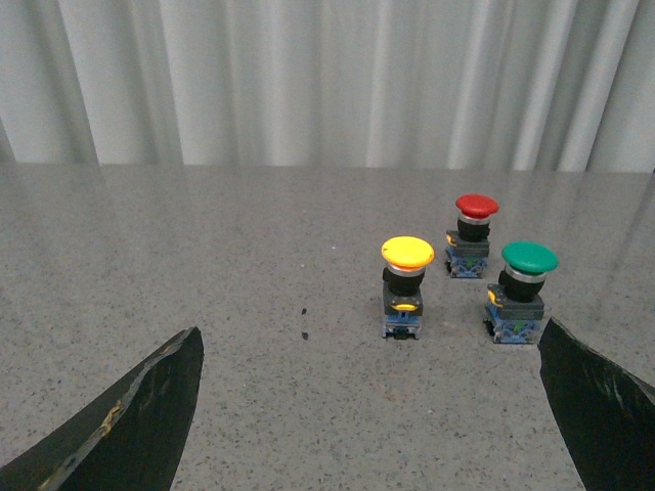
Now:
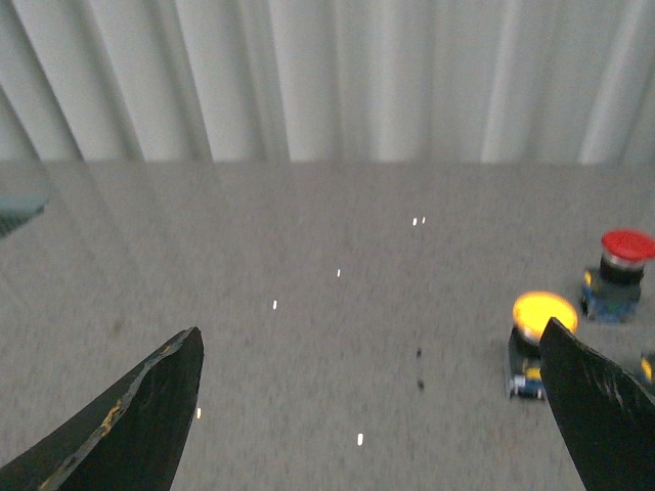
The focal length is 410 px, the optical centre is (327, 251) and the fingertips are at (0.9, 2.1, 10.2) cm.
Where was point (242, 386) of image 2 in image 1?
[119, 351]
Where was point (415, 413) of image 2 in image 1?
[298, 358]
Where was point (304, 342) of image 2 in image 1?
[189, 310]
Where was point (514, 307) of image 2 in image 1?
[383, 248]
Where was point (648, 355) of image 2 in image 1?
[492, 286]
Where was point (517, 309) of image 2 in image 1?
[385, 249]
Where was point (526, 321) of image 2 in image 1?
[394, 259]
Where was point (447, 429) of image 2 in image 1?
[329, 367]
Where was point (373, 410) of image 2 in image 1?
[257, 359]
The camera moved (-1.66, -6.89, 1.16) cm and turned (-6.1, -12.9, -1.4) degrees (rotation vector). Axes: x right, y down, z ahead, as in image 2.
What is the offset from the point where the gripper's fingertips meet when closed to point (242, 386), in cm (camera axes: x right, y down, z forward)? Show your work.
In image 1: (119, 351)
Lens distortion: small
Corrected for the turn = (119, 351) rotated by (6.1, 12.9, 1.4) degrees = (226, 296)
Shift in y = 296 - 386 = -90 px
Pixels from centre = 296 - 251 = 45 px
Depth = (focal length * move down - pixels from centre * move ahead) / shift = (410 * (-6.89) - 45 * 1.16) / (-90) = (-2824.9 - 52.2) / (-90) = -2877.1 / (-90) = 32.0 cm
Right of the camera = (x - centre x) * depth / focal length = (242 - 327) * 32.0 / 410 = -6.6 cm
Down from the camera = (y - centre y) * depth / focal length = (386 - 251) * 32.0 / 410 = 10.5 cm
From the fingertips = (right, down, depth) - fingertips = (-6.6, 10.5, 32.0) - (0.9, 2.1, 10.2) = (-7.5, 8.4, 21.8) cm
Between the fingers? no
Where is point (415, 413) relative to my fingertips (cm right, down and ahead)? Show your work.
In image 1: (298, 358)
Lens distortion: small
Corrected for the turn = (298, 358) rotated by (6.1, 12.9, 1.4) degrees = (389, 313)
Shift in y = 313 - 413 = -100 px
Pixels from centre = 313 - 251 = 62 px
Depth = (focal length * move down - pixels from centre * move ahead) / shift = (410 * (-6.89) - 62 * 1.16) / (-100) = (-2824.9 - 71.92) / (-100) = -2896.82 / (-100) = 29.0 cm
Right of the camera = (x - centre x) * depth / focal length = (415 - 327) * 29.0 / 410 = 6.2 cm
Down from the camera = (y - centre y) * depth / focal length = (413 - 251) * 29.0 / 410 = 11.5 cm
From the fingertips = (right, down, depth) - fingertips = (6.2, 11.5, 29.0) - (0.9, 2.1, 10.2) = (5.3, 9.4, 18.8) cm
Between the fingers? no
